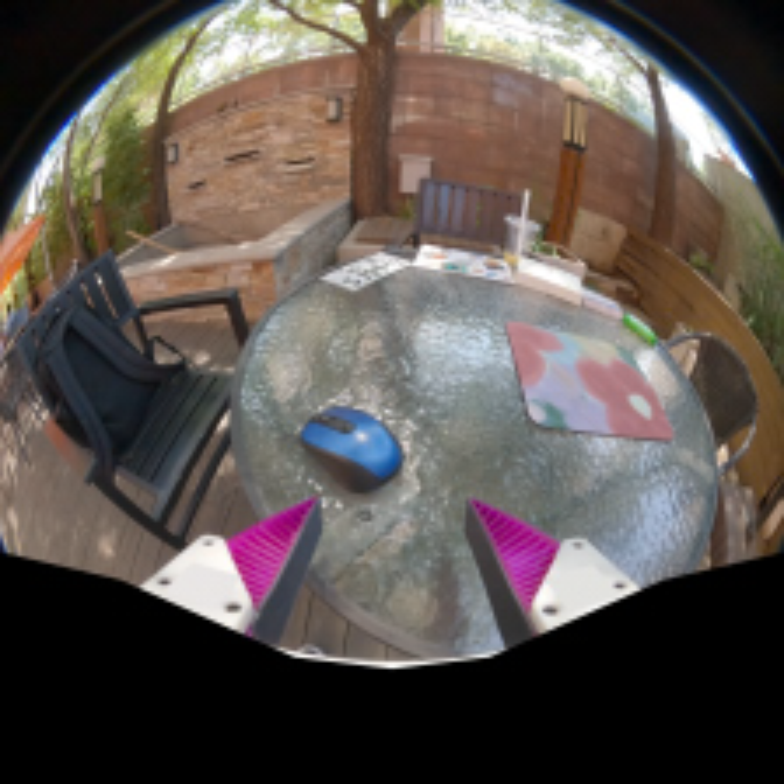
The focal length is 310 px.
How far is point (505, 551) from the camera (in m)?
0.10
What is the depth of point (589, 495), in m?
0.24
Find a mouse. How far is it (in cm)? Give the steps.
Location: (351, 446)
Edge pixels: (330, 469), (377, 422)
Apparent size = sqrt((377 - 330)^2 + (469 - 422)^2) = 66 px
True size: about 5.4 cm
Depth = focal length * true size / apparent size = 310 * 5.4 / 66 = 25.4 cm
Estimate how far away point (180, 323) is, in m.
1.81
